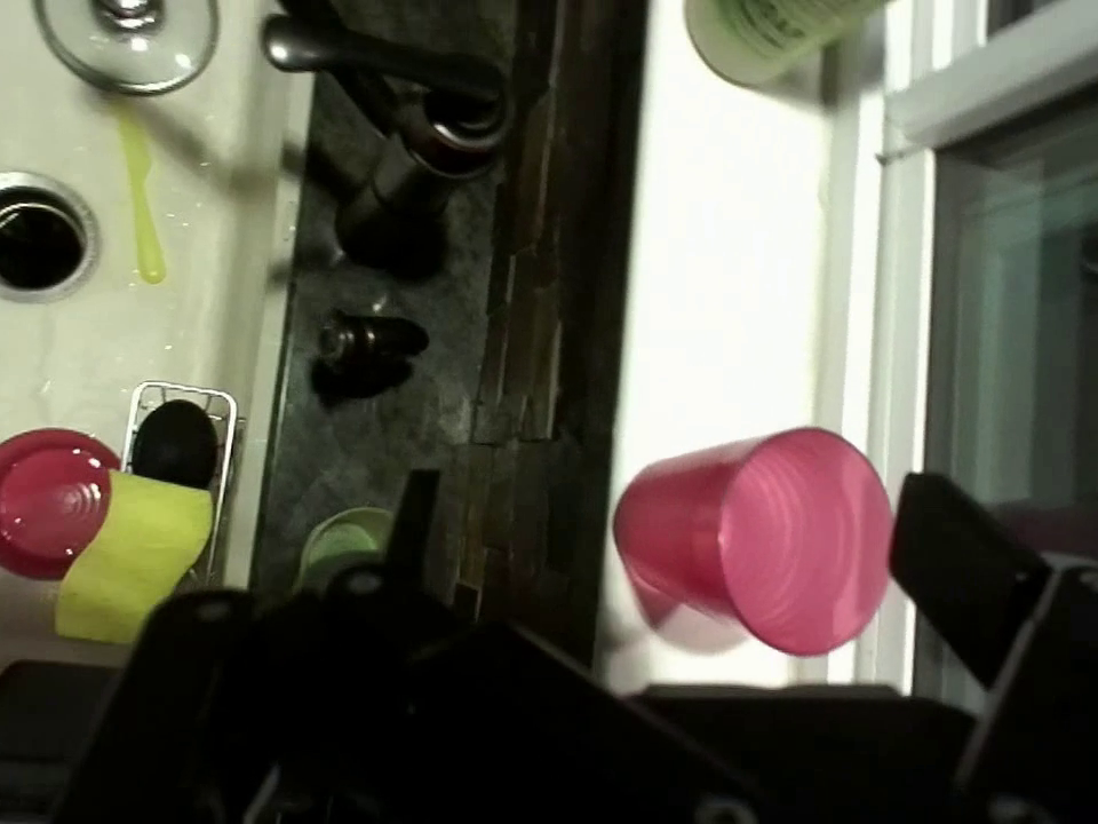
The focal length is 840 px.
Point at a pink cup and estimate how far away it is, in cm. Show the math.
Location: (755, 522)
Edge pixels: (720, 616), (806, 428)
Size in pixels = sqrt((806 - 720)^2 + (616 - 428)^2) = 207 px
Real size: about 6.7 cm
Distance from the camera = focal length * real size / size in pixels = 840 * 6.7 / 207 = 27.2 cm
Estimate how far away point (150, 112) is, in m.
0.758
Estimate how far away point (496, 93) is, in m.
0.371
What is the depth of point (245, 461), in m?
0.596
